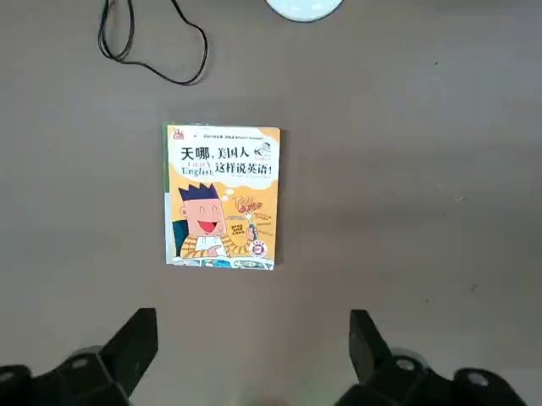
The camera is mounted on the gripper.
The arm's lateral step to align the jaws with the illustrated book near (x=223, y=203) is 7.9 centimeters left.
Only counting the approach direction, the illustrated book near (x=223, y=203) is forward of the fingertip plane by 38.3 centimeters.
